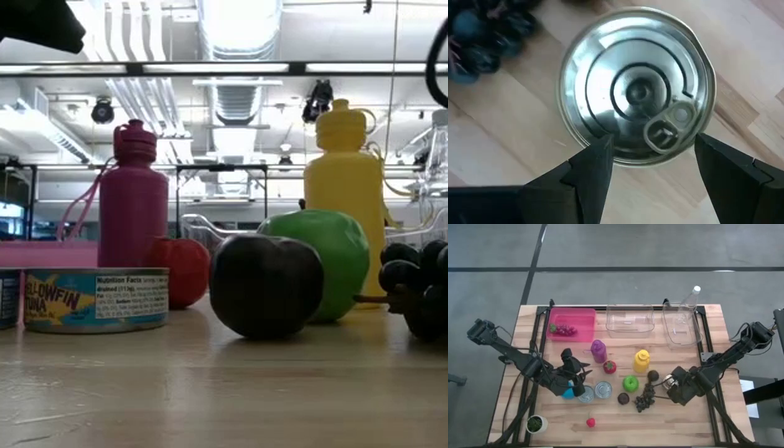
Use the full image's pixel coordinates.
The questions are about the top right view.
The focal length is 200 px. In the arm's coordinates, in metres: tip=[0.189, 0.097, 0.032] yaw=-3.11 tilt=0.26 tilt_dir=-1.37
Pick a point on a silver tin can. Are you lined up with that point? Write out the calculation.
Silver tin can: pixel (637, 87)
Going straight down, the gripper lands at: (658, 139)
Gap right in the picture ≈ -0.013 m
Gap up in the picture ≈ 0.030 m
Picture right, in the arm's axes = (cos(yaw), sin(yaw)) = (cos(-3.11), sin(-3.11)) = (-1.000, -0.032)
Picture up, in the arm's axes = (-sin(yaw), cos(yaw)) = (0.032, -1.000)
Move = gap right · picture right + gap up · picture up = -0.013 · (-1.000, -0.032) + 0.030 · (0.032, -1.000) = (0.014, -0.030) m
Target = tip + move = (0.189, 0.097) + (0.014, -0.030) = (0.203, 0.067) m
Distance to move = √(0.014² + (-0.030)²) = 0.033 m
Lined up (within 0.02 m)? 0.033 ≥ 0.02, so no
